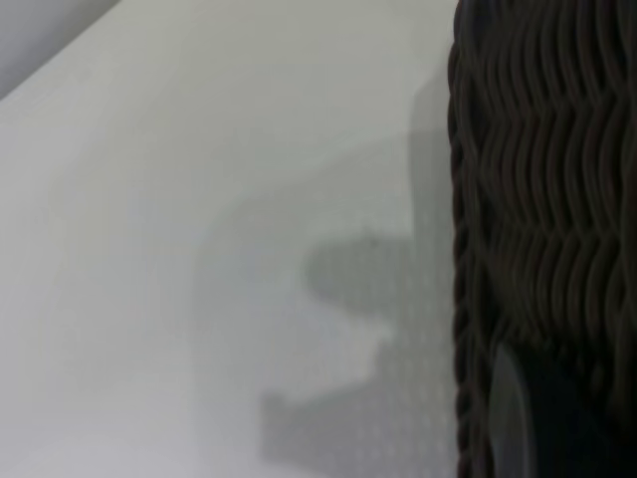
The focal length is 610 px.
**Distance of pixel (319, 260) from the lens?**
10.5 in

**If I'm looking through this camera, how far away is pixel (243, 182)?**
10.8 in

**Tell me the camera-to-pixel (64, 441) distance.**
10.8 in

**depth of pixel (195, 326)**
10.7 in

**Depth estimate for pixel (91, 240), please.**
11.1 in

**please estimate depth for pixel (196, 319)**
10.7 in

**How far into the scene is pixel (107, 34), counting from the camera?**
11.5 in

